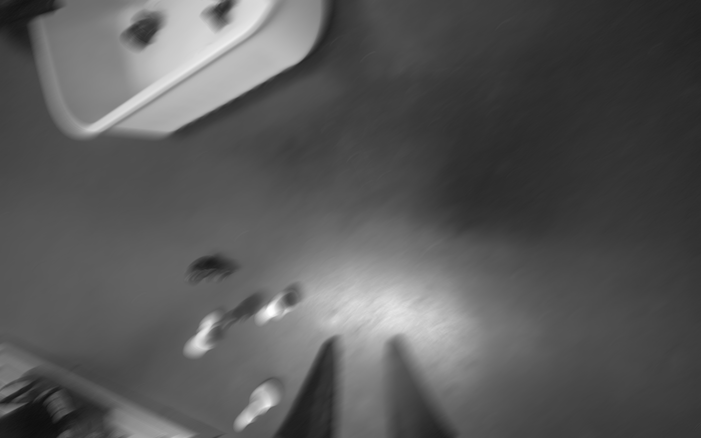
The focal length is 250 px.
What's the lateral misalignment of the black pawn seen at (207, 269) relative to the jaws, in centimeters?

Left: 14.6 centimeters

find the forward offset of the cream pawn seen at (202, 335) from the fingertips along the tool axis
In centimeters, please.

10.7 centimeters

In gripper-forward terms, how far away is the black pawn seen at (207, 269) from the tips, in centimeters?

12.9 centimeters

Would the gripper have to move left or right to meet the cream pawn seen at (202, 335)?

Left

